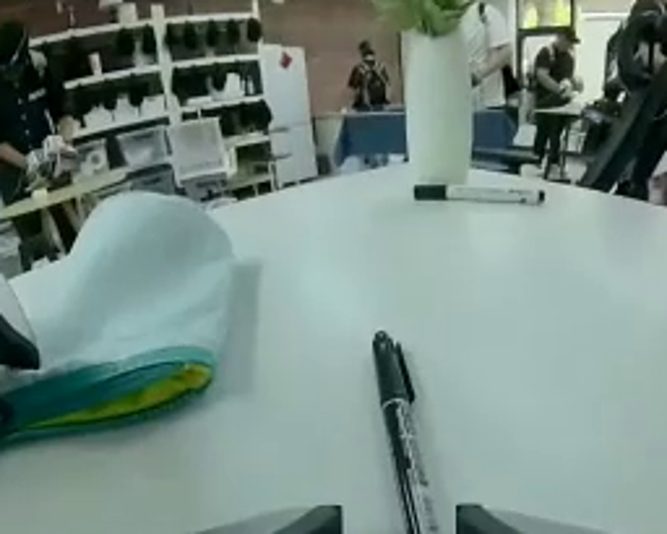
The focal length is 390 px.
black pen in frame: Y.
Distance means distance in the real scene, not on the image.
line length point column 439, row 50 to point column 53, row 509: 18.2 in.
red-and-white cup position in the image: Not visible.
